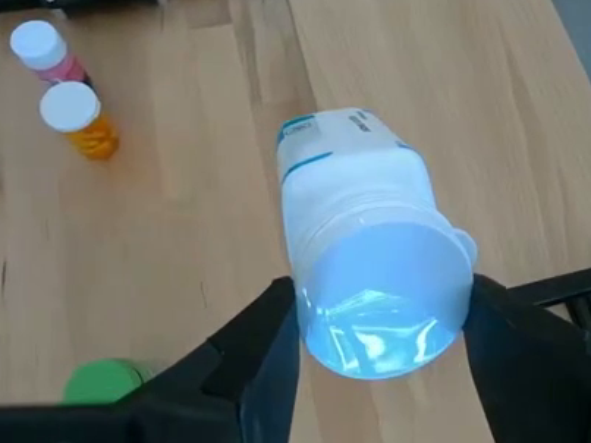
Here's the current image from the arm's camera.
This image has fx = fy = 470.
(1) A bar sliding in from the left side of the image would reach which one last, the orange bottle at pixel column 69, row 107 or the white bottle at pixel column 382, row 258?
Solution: the white bottle
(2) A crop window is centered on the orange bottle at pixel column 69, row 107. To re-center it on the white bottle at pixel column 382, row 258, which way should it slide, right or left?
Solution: right
